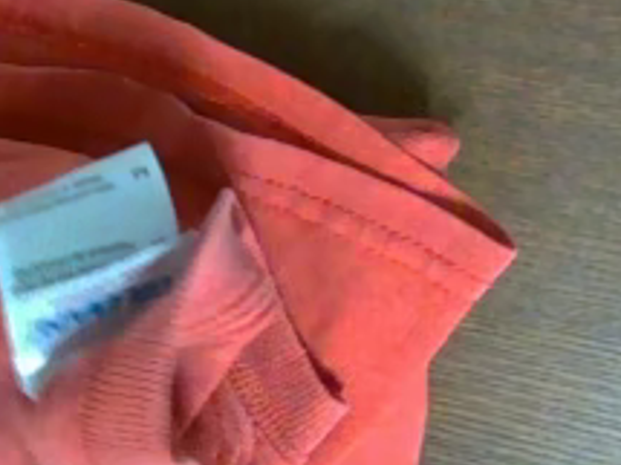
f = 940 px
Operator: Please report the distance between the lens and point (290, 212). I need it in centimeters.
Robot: About 20.0 cm.
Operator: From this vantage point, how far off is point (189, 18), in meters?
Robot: About 0.241 m.
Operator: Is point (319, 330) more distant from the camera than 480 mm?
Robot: No.
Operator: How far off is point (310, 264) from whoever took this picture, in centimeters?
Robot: About 20.1 cm.
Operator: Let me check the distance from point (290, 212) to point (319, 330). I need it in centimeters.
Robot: About 2.6 cm.
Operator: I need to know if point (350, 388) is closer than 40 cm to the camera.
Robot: Yes.
